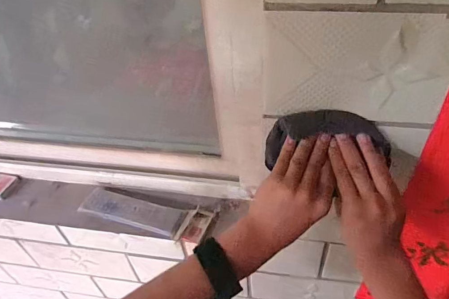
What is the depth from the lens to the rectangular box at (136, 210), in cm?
68.1
